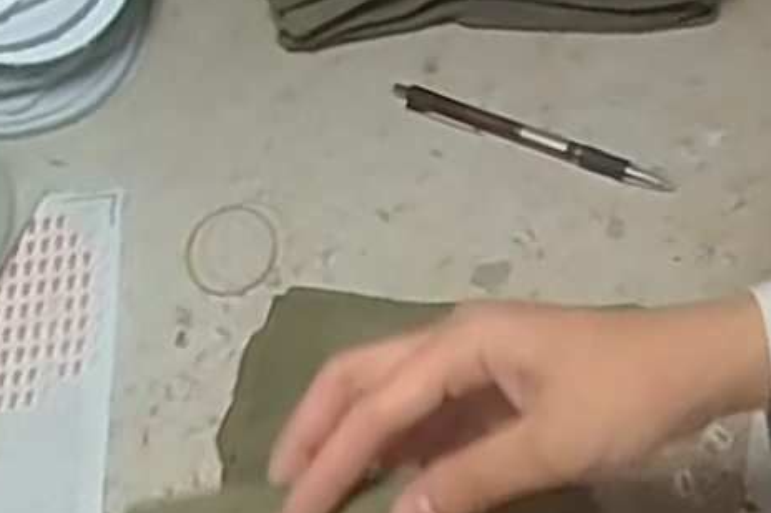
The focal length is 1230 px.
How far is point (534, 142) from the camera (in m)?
0.592
